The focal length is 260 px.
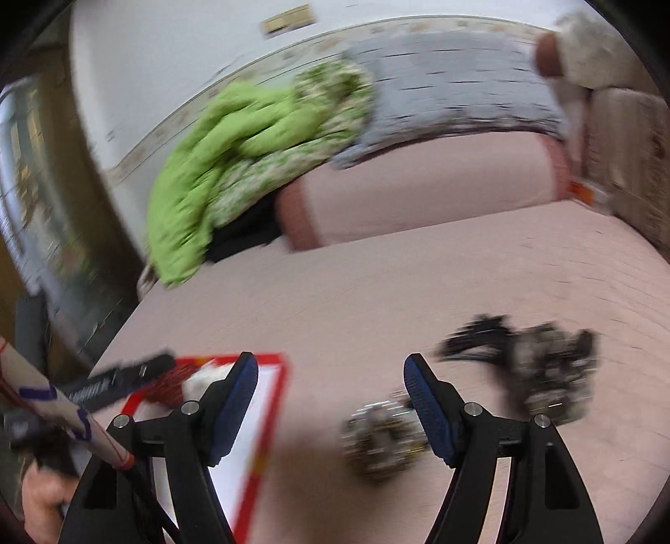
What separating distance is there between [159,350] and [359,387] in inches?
16.60

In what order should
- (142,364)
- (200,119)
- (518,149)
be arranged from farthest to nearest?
1. (200,119)
2. (518,149)
3. (142,364)

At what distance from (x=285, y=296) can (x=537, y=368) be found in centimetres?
40.0

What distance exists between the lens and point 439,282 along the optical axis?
0.36 m

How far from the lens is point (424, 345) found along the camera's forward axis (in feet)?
0.92

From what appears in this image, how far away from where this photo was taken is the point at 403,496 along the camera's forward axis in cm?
15.3

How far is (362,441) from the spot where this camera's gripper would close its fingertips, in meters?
0.14

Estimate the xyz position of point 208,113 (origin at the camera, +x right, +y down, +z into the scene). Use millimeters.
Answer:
(-360, -518, 563)

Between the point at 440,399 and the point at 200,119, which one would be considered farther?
the point at 200,119

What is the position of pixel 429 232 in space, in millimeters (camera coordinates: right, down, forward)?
(205, -118, 498)

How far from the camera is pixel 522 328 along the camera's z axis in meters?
0.24

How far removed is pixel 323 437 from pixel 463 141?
2.065 feet

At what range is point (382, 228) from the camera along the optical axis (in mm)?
567

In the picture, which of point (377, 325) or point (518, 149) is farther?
point (518, 149)

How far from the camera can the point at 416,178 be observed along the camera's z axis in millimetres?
505

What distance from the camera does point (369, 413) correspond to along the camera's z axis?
0.766 feet

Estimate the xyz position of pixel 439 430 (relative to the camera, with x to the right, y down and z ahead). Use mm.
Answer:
(36, 47, 71)

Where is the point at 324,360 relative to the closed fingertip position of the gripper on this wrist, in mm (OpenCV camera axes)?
(-8, 52, 180)

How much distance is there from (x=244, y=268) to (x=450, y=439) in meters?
0.60

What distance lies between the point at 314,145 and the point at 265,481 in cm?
62.4

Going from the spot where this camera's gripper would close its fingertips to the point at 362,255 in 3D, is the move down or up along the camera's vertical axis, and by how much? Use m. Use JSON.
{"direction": "up", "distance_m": 0.103}

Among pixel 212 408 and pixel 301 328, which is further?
pixel 301 328

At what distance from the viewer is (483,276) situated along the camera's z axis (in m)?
0.34

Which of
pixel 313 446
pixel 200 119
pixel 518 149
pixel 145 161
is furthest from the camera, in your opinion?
pixel 145 161

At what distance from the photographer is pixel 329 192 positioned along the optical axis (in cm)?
55.9

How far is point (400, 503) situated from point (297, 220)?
58.3cm

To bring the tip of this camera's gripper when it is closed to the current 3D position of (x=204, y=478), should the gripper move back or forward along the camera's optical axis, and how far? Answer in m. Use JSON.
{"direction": "back", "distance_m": 0.084}
